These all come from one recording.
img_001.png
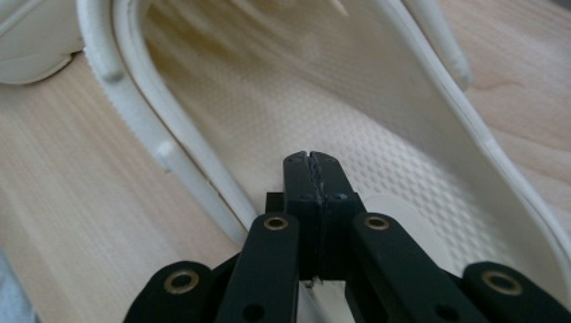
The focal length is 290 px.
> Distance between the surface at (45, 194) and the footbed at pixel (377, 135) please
around 19.8cm
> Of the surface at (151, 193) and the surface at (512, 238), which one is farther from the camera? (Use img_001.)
the surface at (151, 193)
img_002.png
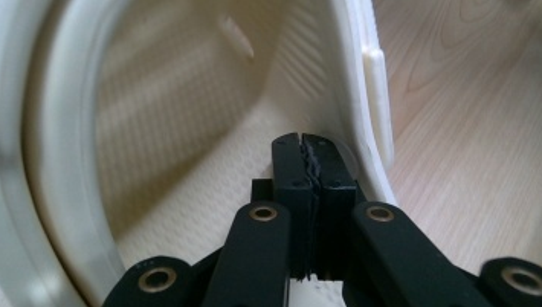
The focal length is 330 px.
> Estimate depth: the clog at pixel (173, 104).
around 14.2cm
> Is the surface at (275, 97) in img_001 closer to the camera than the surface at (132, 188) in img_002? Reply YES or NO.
NO
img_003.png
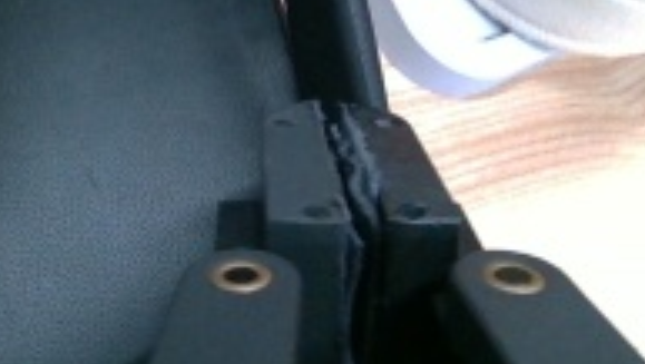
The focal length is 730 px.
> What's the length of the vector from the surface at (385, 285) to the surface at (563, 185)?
around 11.7cm
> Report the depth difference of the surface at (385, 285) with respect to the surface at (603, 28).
around -8.2cm
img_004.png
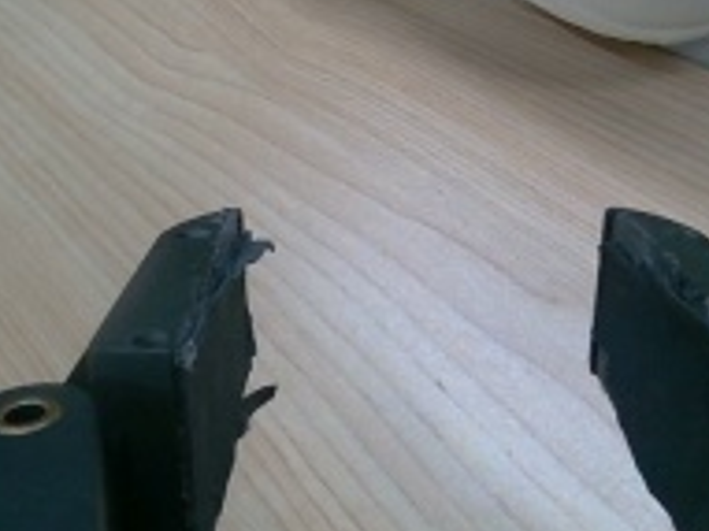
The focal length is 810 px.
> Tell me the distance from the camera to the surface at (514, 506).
around 17.4cm
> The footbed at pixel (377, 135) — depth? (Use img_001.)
around 13.7cm
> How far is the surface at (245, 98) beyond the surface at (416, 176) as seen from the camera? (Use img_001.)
around 3.9cm
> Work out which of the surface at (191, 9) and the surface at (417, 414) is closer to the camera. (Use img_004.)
the surface at (417, 414)
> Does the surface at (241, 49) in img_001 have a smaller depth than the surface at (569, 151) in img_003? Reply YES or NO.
YES
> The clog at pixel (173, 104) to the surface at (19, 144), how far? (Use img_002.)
around 7.2cm
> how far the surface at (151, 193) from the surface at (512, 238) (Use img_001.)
around 16.7cm
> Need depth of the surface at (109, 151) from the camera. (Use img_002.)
around 12.9cm
